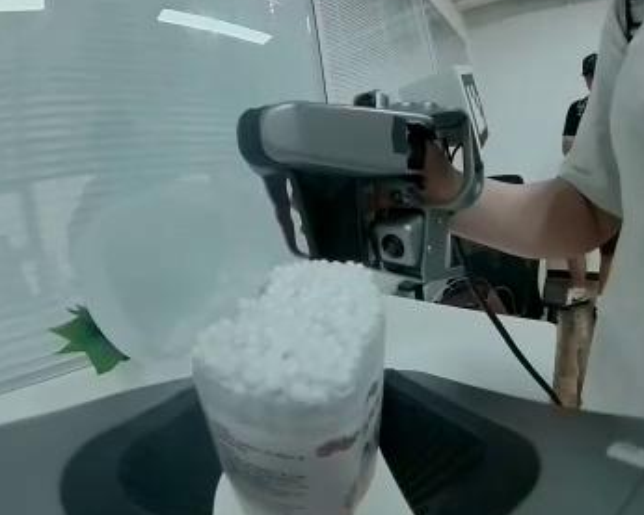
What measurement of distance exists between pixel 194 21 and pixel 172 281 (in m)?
0.60

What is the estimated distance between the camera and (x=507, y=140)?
2220 millimetres

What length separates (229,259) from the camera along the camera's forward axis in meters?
0.64

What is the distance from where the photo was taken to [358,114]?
11.8 cm

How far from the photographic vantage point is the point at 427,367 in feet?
1.27

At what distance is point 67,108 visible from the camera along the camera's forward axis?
0.36 metres

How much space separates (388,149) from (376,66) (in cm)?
118.4

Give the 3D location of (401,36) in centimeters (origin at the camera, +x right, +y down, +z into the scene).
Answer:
(41.9, -112.5, 117.3)

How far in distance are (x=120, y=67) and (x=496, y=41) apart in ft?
10.38

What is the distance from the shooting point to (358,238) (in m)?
0.19

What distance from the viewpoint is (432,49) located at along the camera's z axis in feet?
4.85

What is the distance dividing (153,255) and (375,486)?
0.53 m

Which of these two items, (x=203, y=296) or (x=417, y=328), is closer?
(x=417, y=328)

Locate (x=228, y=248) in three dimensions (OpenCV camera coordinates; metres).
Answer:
(-0.220, -0.021, 0.636)

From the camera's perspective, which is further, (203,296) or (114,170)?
(203,296)

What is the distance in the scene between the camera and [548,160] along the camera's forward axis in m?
2.08

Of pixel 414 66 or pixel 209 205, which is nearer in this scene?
pixel 209 205

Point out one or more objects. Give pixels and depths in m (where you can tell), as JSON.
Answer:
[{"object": "cotton swab container", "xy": [291, 402]}, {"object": "lid", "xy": [151, 255], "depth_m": 0.512}]
